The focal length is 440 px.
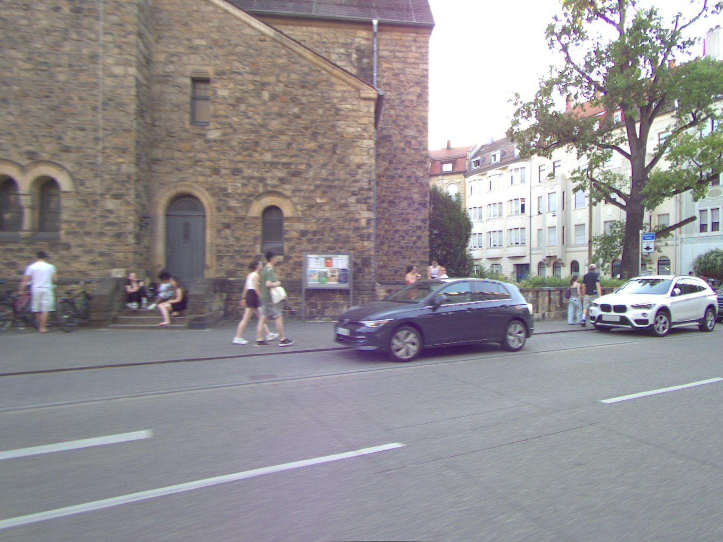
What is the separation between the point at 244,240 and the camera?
44.4ft

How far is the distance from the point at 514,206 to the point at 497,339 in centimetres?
4823

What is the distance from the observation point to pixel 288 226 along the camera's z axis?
13.6 m

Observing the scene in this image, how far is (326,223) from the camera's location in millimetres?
13723

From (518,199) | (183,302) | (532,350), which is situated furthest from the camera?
(518,199)

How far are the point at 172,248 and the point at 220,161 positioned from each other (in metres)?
2.89

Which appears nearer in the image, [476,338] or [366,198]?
[476,338]

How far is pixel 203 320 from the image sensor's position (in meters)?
11.4

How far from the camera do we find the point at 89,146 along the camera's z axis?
12.4 metres

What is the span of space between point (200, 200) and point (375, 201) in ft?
20.7

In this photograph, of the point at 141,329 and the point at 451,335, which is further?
the point at 141,329

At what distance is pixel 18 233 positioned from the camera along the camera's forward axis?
12.3m

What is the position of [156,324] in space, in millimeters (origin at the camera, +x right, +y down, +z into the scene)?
(-5017, 1268, 11194)

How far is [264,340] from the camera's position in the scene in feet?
29.8

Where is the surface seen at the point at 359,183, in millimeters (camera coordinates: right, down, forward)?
(-55, -2593, 13757)

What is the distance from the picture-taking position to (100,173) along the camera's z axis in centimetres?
1238

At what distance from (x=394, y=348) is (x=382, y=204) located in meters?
10.0

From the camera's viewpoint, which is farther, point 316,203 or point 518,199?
point 518,199

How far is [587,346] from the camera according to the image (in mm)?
9246

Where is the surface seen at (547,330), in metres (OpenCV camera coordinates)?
(5.00, 1.55, 11.69)

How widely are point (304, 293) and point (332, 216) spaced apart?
2.42 metres

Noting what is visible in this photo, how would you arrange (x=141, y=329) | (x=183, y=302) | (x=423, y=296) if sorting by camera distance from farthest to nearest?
(x=183, y=302), (x=141, y=329), (x=423, y=296)

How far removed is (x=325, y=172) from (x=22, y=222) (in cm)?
817
